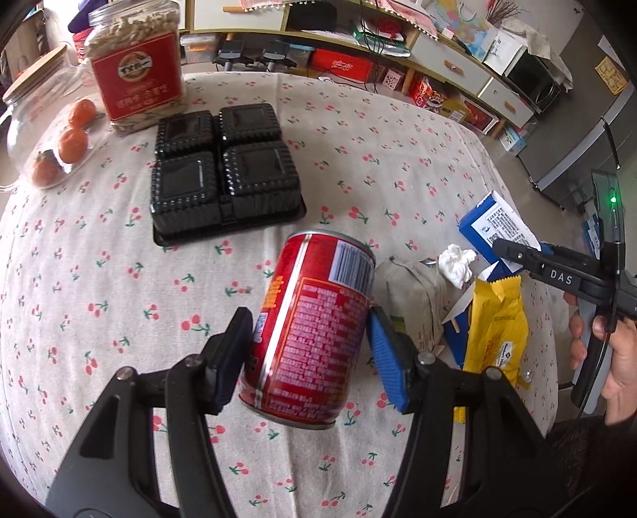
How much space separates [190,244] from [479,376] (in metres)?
0.18

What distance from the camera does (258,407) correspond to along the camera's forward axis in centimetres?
7.9

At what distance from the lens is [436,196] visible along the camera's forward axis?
0.781ft

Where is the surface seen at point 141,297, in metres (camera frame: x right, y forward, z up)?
(-0.111, 0.134, -0.031)

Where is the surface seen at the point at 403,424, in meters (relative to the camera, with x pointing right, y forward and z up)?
(0.071, 0.138, -0.129)

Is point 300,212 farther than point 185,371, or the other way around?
point 300,212

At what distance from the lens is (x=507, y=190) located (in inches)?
12.29

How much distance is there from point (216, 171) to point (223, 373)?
124mm

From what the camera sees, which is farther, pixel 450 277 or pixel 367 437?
pixel 450 277

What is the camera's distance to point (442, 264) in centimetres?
19.1

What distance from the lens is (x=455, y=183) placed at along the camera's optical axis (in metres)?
0.26

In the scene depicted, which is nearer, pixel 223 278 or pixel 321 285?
pixel 321 285

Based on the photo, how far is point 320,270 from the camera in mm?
99

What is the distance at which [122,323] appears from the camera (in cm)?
12.3

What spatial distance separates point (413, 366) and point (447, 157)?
1.011 ft

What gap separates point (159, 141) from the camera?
14.7 centimetres

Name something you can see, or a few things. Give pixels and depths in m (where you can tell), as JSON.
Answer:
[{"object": "glass jar", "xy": [28, 116]}, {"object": "black four-cell plastic tray", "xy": [223, 175], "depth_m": 0.149}, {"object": "red drink can", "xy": [314, 323], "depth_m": 0.091}, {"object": "red-labelled jar", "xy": [137, 68]}]

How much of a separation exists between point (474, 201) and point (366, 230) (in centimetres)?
17.9
